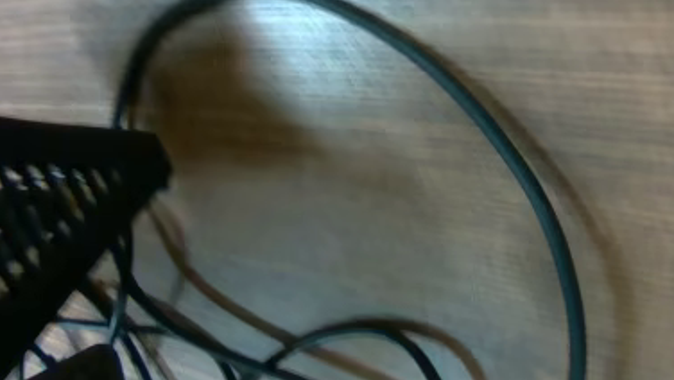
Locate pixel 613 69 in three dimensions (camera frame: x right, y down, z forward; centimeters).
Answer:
(6.1, -2.7, 12.1)

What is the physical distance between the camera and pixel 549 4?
0.414 feet

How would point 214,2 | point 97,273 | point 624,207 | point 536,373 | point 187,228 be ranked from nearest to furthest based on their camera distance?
point 624,207
point 536,373
point 214,2
point 187,228
point 97,273

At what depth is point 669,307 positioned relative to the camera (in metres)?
0.12

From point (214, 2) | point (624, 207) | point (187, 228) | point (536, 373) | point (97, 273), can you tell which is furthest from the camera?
point (97, 273)

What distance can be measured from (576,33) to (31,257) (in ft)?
0.44

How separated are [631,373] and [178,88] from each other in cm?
15.9

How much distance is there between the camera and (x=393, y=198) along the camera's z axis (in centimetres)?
16.0

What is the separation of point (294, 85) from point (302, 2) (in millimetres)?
24

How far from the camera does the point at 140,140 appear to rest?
174 millimetres

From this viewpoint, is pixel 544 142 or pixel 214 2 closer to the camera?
pixel 544 142

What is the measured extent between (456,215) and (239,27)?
3.45 inches

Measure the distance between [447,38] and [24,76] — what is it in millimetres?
186

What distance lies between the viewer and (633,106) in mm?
120

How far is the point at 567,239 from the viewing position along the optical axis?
5.29 inches

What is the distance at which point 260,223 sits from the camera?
0.19 m

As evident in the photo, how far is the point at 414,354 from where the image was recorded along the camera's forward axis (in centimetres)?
16.4

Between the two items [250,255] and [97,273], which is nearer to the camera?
[250,255]

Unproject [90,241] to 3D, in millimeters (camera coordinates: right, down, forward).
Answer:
(-62, 13, 156)

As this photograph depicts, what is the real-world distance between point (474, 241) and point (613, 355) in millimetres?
43

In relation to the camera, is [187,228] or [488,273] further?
[187,228]

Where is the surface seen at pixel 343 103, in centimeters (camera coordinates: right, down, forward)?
(0.2, -2.4, 16.3)

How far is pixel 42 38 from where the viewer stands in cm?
23.7
